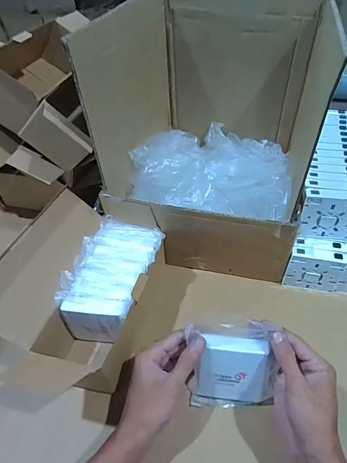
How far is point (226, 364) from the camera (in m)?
0.385
